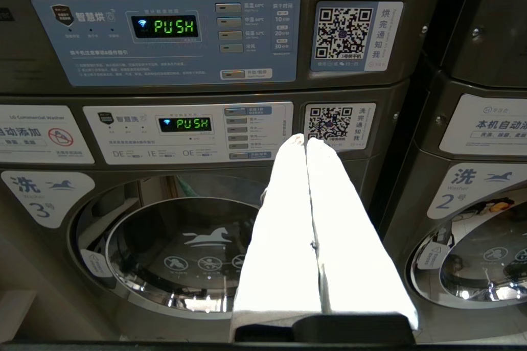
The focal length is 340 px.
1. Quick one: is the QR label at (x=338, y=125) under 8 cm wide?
no
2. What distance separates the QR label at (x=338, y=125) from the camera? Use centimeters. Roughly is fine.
50 cm
